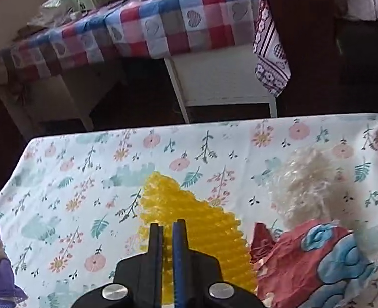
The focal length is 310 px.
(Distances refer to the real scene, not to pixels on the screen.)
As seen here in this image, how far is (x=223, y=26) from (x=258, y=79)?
0.664 feet

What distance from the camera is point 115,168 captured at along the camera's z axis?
1.264 ft

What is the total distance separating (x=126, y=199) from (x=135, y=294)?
263 millimetres

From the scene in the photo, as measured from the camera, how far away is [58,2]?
1.227m

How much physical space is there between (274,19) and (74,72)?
0.948 metres

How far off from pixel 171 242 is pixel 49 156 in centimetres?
39.2

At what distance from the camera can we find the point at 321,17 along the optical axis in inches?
29.95

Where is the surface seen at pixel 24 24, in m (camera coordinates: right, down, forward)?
(-0.905, -0.720, 1.432)

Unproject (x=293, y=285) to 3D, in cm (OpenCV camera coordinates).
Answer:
(7.2, 8.8, 18.6)

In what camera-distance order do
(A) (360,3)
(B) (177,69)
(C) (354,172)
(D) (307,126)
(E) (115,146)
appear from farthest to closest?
(B) (177,69), (A) (360,3), (E) (115,146), (D) (307,126), (C) (354,172)

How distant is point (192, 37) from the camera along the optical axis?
38.36 inches

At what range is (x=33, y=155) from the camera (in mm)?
459

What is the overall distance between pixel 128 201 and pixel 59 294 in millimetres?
126

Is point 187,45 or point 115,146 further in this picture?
point 187,45

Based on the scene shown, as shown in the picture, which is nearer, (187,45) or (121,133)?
(121,133)

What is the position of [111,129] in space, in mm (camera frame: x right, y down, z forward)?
(-364, -117, 1417)

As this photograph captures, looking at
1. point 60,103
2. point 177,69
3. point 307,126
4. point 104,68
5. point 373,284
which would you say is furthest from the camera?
point 104,68

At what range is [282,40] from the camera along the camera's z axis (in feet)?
2.781

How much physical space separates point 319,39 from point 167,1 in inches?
19.41

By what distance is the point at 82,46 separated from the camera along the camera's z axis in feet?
3.696

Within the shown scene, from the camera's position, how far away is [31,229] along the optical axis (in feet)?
1.107

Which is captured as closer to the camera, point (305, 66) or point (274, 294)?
point (274, 294)

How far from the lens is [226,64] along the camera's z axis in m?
1.037
